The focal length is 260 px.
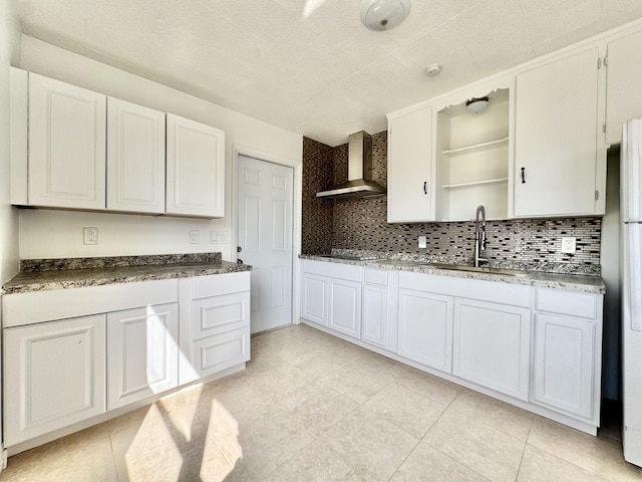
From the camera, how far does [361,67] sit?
2.01m

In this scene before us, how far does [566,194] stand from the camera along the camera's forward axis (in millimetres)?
1771

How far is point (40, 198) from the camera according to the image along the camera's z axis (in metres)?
1.55

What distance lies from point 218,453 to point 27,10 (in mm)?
2733

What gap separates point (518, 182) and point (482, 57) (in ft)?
3.08

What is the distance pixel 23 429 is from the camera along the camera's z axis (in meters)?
1.31

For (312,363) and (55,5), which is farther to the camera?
(312,363)

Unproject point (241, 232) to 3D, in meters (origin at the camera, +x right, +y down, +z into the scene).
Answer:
(-0.89, -0.09, 2.90)

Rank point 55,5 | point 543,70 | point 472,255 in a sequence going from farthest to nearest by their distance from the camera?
point 472,255
point 543,70
point 55,5

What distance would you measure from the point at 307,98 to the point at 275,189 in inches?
43.4

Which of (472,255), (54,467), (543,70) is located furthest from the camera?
(472,255)

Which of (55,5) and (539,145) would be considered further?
(539,145)

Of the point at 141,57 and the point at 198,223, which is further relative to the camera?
the point at 198,223

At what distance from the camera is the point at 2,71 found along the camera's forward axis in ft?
4.25

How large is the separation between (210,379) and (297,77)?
2532mm

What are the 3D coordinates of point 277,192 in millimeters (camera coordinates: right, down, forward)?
(-539, -600, 3219)

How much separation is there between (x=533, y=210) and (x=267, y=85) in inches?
91.9

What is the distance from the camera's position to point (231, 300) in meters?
2.09

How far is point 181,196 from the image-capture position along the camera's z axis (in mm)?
2074

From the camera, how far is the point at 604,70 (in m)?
1.65

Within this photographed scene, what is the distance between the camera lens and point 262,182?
3070mm

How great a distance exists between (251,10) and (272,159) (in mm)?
1615

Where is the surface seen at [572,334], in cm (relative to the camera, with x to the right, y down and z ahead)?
(149, 55, 154)
